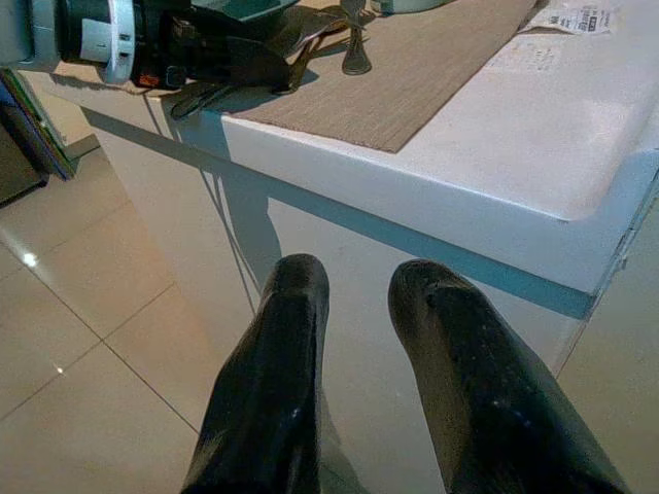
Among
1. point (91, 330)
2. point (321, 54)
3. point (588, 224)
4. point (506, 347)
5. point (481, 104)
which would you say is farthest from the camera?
point (91, 330)

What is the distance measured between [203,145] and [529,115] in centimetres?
22.8

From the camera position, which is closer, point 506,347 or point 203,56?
point 506,347

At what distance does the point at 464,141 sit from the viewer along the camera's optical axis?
22.3 centimetres

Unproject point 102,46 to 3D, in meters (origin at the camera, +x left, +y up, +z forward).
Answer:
(0.127, 0.110, 0.233)

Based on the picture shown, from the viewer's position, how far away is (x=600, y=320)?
0.195 m

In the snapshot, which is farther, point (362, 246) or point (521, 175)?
point (362, 246)

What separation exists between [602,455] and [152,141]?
1.434 feet

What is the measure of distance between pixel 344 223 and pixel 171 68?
0.143 m

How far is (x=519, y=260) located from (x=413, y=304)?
0.133 meters

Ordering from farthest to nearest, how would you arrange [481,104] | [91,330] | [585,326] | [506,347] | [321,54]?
[91,330] > [321,54] > [481,104] > [585,326] > [506,347]

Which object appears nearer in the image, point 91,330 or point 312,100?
point 312,100

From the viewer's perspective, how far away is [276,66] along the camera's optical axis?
0.292 meters

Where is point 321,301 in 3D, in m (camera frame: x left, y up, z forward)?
(0.001, -0.012, 0.085)

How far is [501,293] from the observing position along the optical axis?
22.4 centimetres

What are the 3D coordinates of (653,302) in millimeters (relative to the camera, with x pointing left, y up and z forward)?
(-136, -25, 172)

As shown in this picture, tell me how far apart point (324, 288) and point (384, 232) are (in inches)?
6.65

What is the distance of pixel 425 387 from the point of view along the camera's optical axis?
81 millimetres

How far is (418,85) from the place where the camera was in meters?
0.279

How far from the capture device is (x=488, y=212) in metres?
0.192

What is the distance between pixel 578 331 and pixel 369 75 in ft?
0.704

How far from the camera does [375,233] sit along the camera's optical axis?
0.866ft

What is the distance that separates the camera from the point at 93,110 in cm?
45.4
